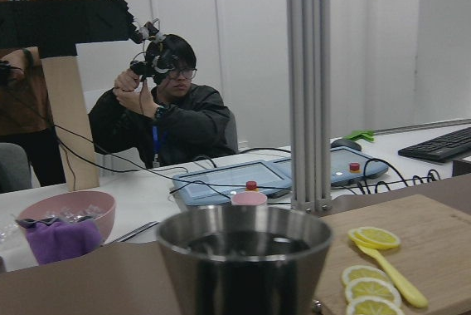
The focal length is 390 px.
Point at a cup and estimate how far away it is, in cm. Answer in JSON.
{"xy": [234, 288], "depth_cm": 21.2}
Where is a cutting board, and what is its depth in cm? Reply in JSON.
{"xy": [433, 255], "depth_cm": 50.6}
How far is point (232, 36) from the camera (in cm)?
263.7
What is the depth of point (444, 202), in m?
0.692
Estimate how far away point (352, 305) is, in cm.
41.0
